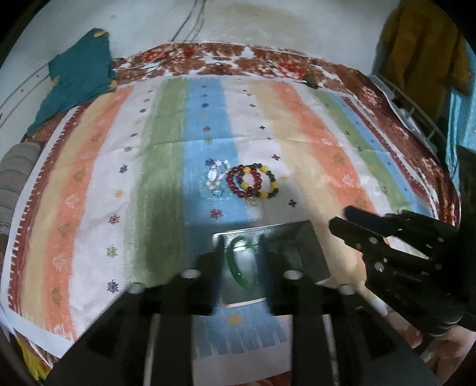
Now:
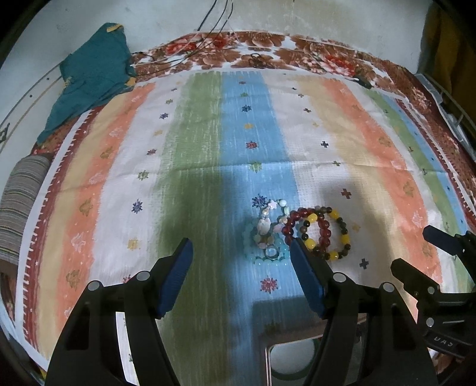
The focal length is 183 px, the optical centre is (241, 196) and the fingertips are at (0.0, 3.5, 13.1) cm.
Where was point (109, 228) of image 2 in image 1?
[99, 186]
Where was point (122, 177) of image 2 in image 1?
[111, 151]
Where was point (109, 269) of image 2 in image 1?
[97, 215]
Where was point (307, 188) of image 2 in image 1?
[245, 153]
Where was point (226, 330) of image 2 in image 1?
[185, 245]
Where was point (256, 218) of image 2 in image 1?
[207, 172]
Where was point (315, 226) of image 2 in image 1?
[249, 175]
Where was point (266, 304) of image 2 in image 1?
[214, 226]
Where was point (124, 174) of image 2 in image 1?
[112, 149]
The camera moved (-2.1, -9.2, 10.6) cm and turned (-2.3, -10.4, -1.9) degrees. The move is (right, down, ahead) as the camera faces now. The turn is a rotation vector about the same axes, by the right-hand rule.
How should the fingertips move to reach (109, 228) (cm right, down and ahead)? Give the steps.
Match in image 1: (99, 186)
Lens distortion: too large to triangulate
Depth by eye ≈ 23.0 cm
Right of the camera ≈ -20.8 cm
Down from the camera ≈ 5.1 cm
From the fingertips = (right, down, depth) − fingertips = (-20.8, 5.1, 23.0) − (0.0, 3.5, 13.1) = (-20.8, 1.6, 9.9) cm
Would the fingertips close on that exact spot? no
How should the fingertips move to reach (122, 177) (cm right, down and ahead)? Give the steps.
Match in image 1: (111, 151)
Lens distortion: too large to triangulate
Depth by eye ≈ 27.7 cm
Right of the camera ≈ -21.2 cm
Down from the camera ≈ -3.4 cm
From the fingertips = (right, down, depth) − fingertips = (-21.2, -3.4, 27.7) − (0.0, 3.5, 13.1) = (-21.2, -6.9, 14.6) cm
Would the fingertips close on that exact spot? no
